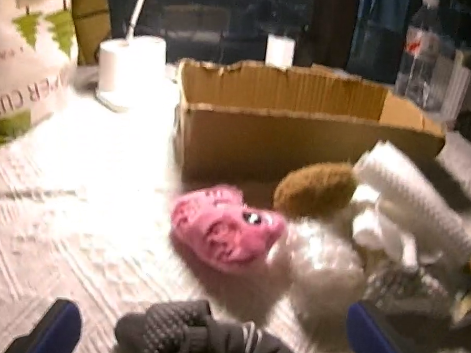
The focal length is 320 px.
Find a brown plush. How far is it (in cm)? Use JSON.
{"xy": [319, 190], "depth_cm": 19.1}
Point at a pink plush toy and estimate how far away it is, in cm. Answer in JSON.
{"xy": [229, 235], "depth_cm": 18.0}
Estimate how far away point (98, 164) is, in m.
0.274
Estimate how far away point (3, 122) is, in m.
0.285
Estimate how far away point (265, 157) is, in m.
0.257
